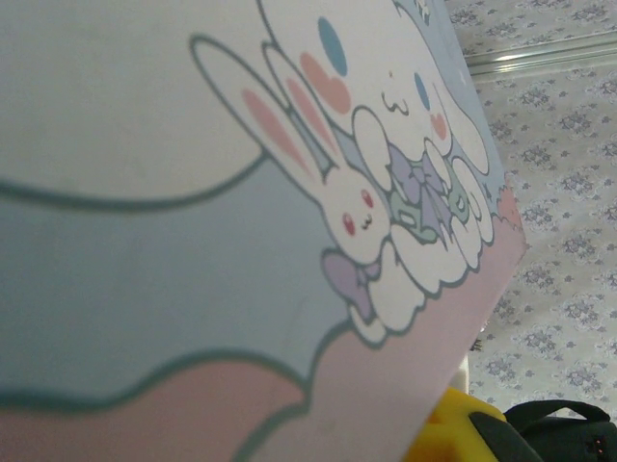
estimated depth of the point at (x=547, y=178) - 71 cm
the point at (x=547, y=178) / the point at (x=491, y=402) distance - 43 cm
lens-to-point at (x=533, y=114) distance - 73 cm
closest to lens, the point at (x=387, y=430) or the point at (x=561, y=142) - the point at (x=387, y=430)
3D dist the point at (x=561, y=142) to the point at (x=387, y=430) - 81 cm
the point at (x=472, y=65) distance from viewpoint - 76 cm
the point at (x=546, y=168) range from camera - 71 cm
